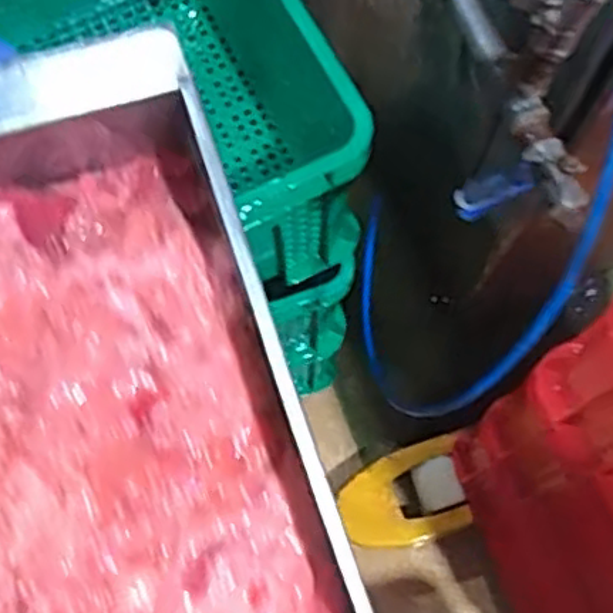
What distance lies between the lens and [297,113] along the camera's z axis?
109.5cm

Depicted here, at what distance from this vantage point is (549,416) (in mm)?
940

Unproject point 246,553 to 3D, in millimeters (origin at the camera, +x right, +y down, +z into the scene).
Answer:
(-48, 199, 647)

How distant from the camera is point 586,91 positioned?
74.1 centimetres

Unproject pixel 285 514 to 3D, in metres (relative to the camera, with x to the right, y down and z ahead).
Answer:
(-0.018, 0.169, 0.656)

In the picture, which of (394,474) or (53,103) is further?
(394,474)

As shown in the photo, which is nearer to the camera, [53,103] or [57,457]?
[53,103]

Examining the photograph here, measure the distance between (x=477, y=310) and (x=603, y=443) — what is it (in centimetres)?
58.1

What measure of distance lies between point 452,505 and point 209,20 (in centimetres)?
85.2

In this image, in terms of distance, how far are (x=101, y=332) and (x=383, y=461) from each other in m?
0.82

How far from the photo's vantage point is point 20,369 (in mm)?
637

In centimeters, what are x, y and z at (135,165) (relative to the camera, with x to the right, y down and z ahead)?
(-14.7, -12.0, 71.1)

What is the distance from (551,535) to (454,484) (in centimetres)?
27.4

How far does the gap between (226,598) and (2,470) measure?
198 millimetres

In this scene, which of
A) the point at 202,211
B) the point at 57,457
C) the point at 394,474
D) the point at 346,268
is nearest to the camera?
the point at 57,457

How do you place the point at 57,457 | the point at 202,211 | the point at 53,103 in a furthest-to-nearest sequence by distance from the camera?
the point at 202,211 → the point at 57,457 → the point at 53,103

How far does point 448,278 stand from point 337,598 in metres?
0.85

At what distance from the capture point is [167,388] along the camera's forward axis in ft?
2.15

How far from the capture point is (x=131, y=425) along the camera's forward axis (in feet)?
2.11

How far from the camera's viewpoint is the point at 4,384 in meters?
0.63

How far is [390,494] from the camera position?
4.519ft

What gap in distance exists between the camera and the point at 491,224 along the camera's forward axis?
3.436ft
